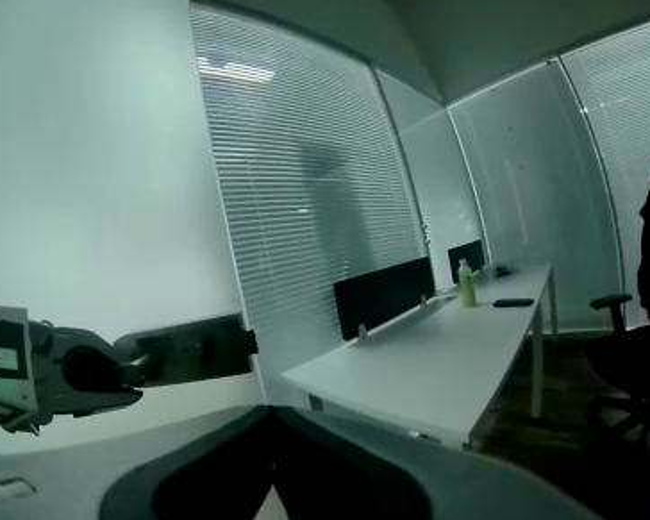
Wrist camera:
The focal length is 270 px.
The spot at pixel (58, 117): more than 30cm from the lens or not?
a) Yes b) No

a

